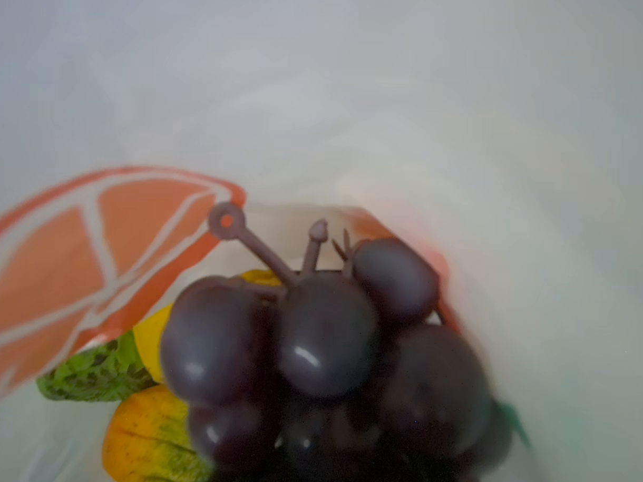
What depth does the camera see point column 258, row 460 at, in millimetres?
71 mm.
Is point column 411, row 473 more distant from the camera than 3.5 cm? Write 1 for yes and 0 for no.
1
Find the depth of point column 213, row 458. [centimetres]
7.0 cm.
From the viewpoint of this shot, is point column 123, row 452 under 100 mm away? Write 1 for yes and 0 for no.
0
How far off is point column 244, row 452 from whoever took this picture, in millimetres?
70 mm.
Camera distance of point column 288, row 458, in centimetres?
6.9 cm.
